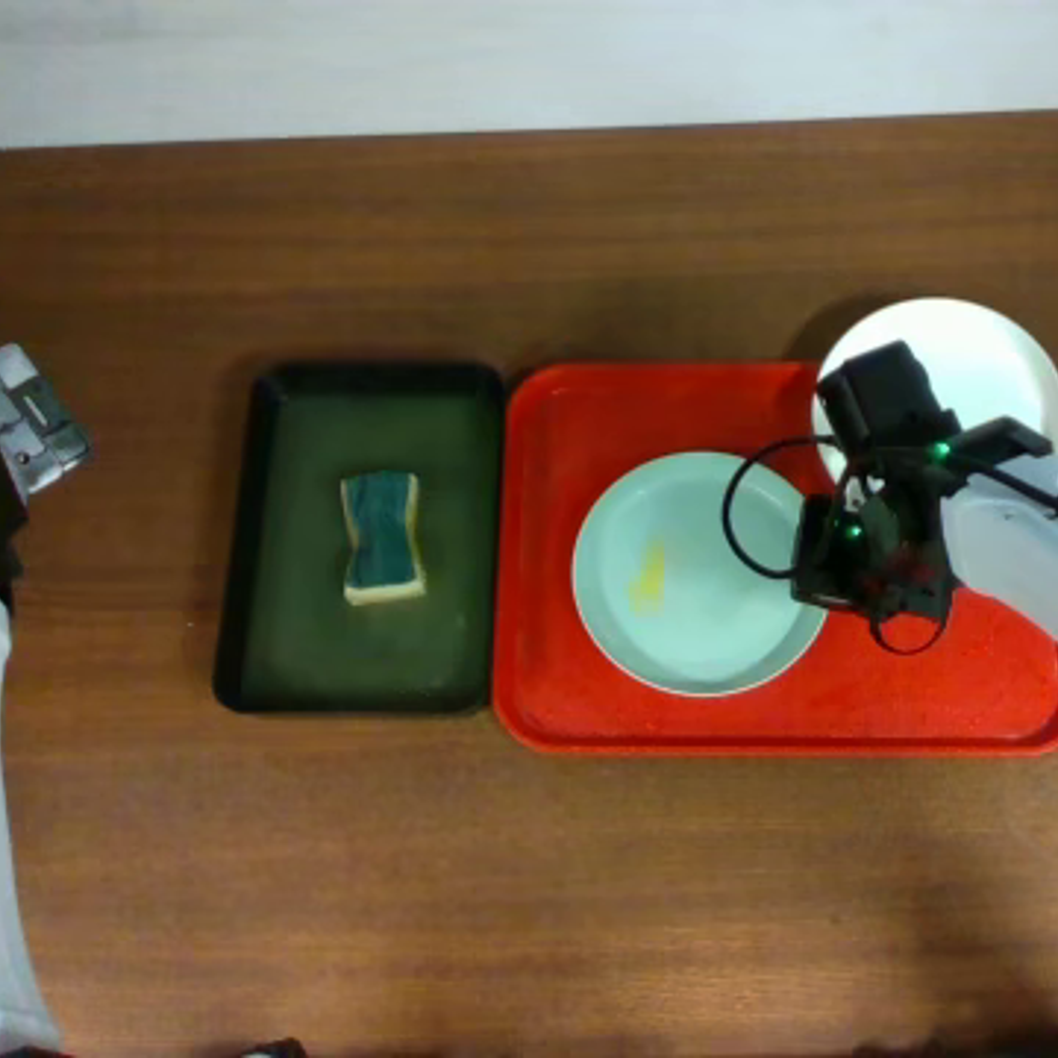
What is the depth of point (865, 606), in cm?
83.2
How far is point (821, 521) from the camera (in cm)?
84.1
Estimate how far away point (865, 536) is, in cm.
79.0
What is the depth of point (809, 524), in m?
0.839
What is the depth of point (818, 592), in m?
0.828
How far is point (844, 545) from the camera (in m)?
0.826
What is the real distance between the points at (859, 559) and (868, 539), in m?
0.017
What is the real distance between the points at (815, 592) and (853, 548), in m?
0.039
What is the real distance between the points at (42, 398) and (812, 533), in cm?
44.3
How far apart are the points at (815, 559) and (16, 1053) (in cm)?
54.2
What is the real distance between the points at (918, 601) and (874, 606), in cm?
3.0
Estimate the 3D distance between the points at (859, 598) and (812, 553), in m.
0.040
